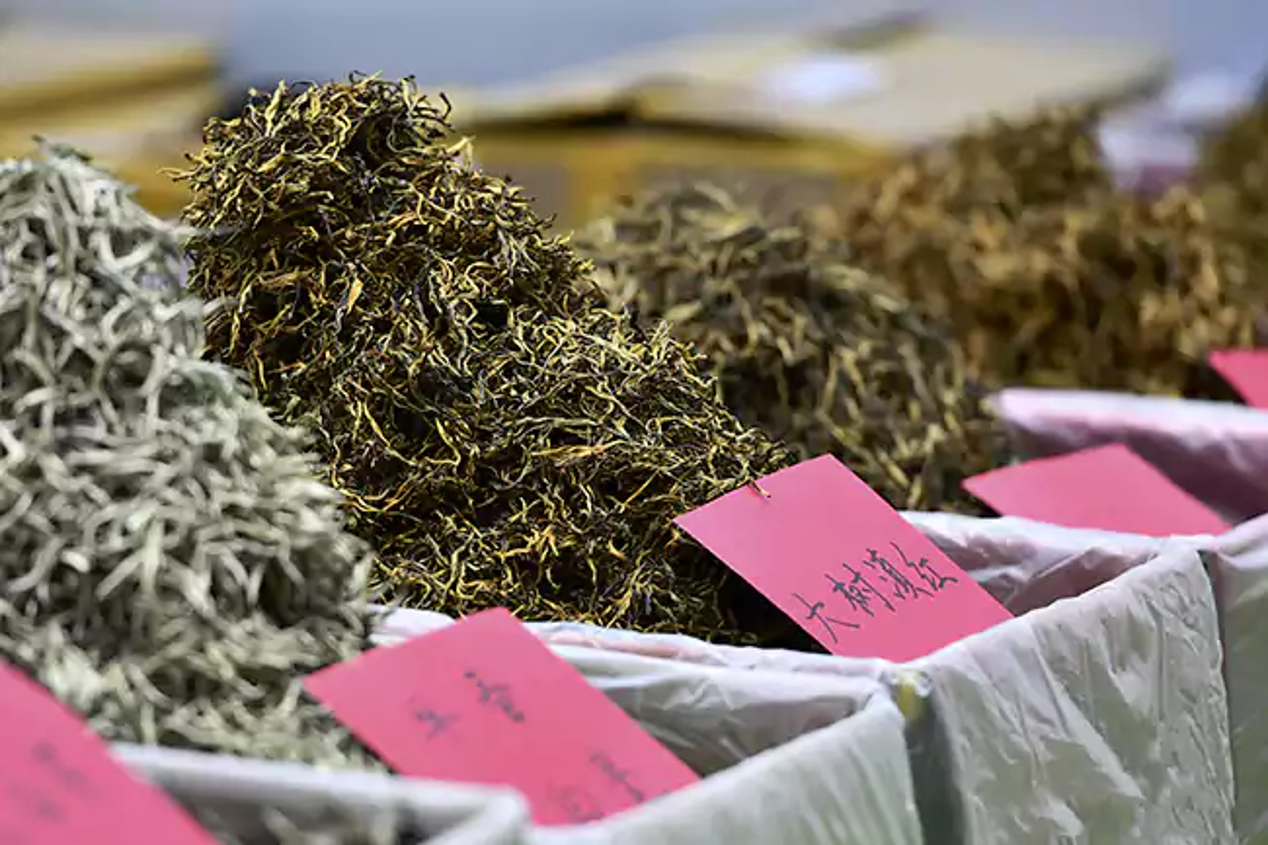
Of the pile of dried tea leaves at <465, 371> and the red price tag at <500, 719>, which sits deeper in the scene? pile of dried tea leaves
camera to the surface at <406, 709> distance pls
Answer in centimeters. 100.4
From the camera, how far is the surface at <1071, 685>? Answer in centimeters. 116.1
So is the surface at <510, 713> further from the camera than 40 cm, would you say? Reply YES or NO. YES
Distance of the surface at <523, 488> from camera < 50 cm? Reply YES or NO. NO
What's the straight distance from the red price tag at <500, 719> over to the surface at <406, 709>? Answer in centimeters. 3.7
